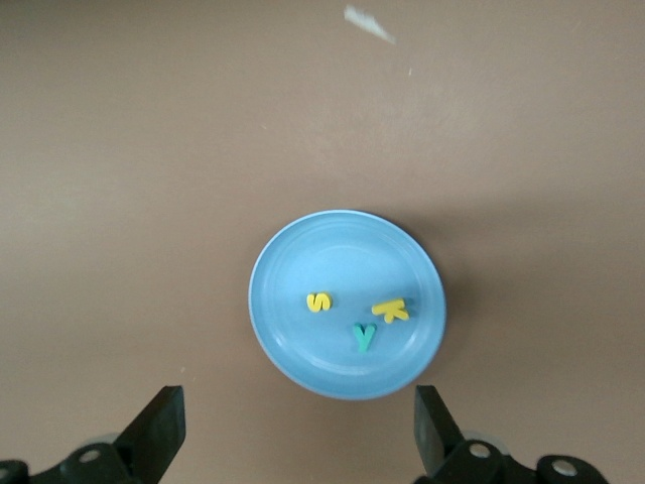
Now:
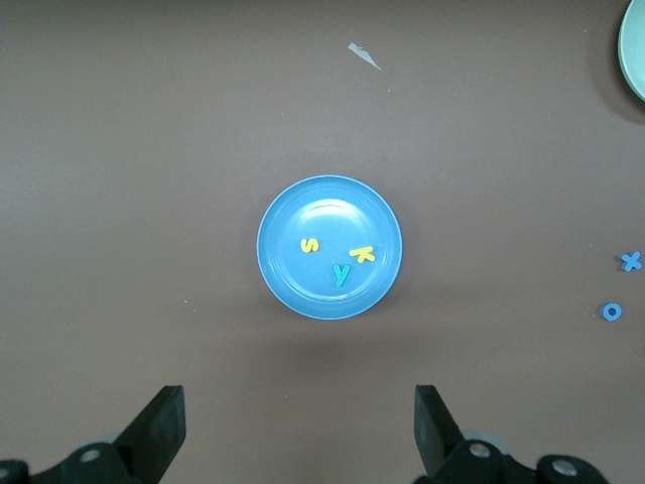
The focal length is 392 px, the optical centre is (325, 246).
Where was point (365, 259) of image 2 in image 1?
[394, 318]
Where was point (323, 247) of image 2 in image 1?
[336, 303]
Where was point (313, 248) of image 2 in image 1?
[324, 306]
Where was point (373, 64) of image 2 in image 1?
[382, 35]
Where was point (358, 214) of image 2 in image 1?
[380, 255]
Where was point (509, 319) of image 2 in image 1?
[619, 392]
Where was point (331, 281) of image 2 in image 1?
[350, 347]
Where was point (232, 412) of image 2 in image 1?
out of view
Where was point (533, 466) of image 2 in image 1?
on the gripper
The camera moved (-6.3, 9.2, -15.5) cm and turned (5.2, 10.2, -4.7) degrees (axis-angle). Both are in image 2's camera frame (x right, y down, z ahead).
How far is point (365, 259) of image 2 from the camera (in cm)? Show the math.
Same point in image 1: (394, 318)
Lens distortion: small
Corrected for the turn = (394, 318) rotated by (-5.2, -10.2, 4.7) degrees = (317, 357)
Disparity in y = 357 - 259 = 98 px
Pixels from centre = 357 - 246 = 111 px
Depth = (focal length × move down - pixels from centre × move ahead) / disparity = (392 × 9.2 - 111 × (-15.5)) / 98 = (3606.4 - (-1720.5)) / 98 = 5326.9 / 98 = 54.4 cm
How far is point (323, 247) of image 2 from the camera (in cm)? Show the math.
Same point in image 1: (336, 303)
Lens distortion: small
Corrected for the turn = (336, 303) rotated by (-5.2, -10.2, 4.7) degrees = (259, 339)
Disparity in y = 339 - 247 = 92 px
Pixels from centre = 339 - 246 = 93 px
Depth = (focal length × move down - pixels from centre × move ahead) / disparity = (392 × 9.2 - 93 × (-15.5)) / 92 = (3606.4 - (-1441.5)) / 92 = 5047.9 / 92 = 54.9 cm
